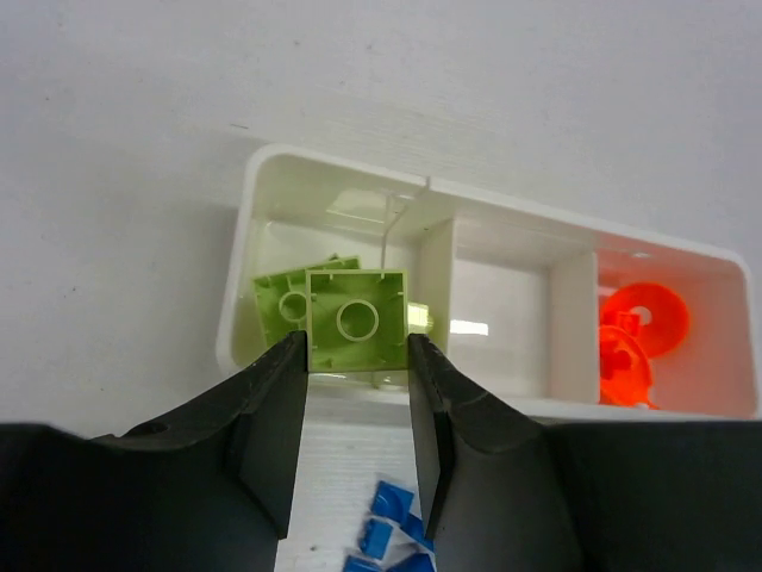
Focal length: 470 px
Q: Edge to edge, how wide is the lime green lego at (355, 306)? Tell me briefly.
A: I'd put it at 3.1cm.
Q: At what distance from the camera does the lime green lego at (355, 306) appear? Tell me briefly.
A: It's about 14.8cm away.
